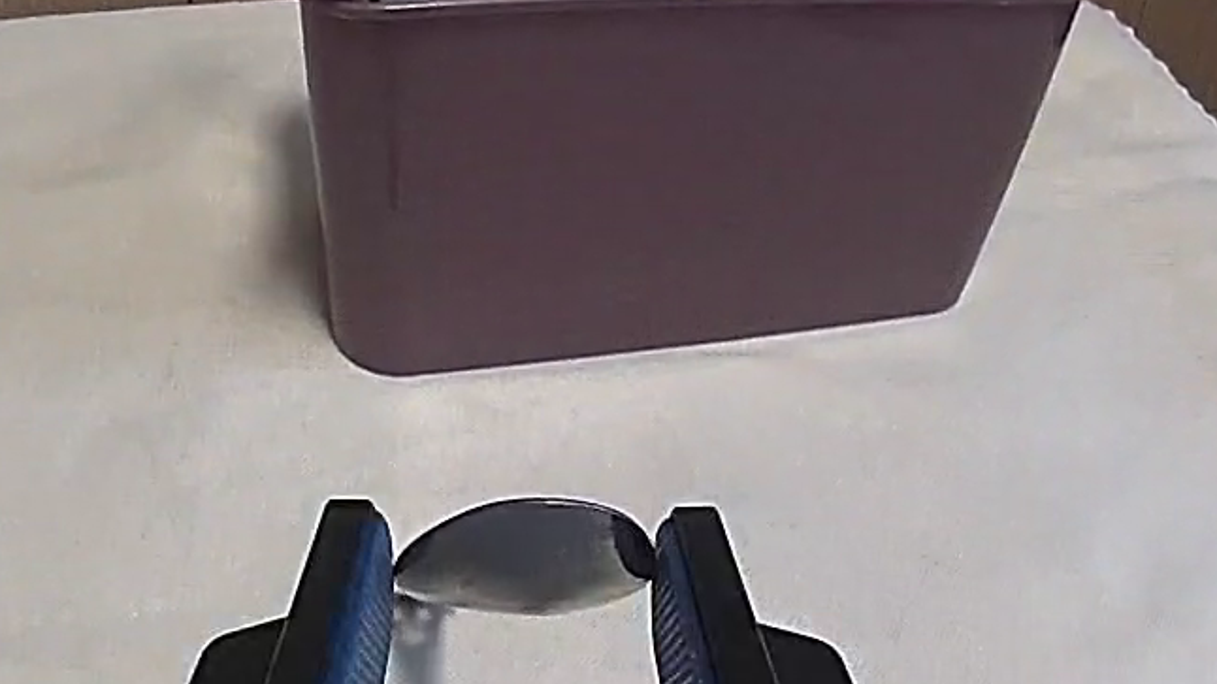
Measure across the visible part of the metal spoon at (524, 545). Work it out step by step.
Real span ≈ 1.4 cm
Endpoints: (524, 498), (524, 615)
Span in the image = 615 − 498 = 117 px
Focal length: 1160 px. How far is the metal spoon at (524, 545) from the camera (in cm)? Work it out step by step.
Depth = focal length × real span / span in the image = 1160 × 1.4 / 117 = 13.9 cm
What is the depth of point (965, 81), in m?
0.255
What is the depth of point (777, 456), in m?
0.267
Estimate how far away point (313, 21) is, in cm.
22.3
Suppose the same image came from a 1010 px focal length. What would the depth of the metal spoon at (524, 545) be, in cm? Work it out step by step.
Depth = focal length × real span / span in the image = 1010 × 1.4 / 117 = 12.1 cm
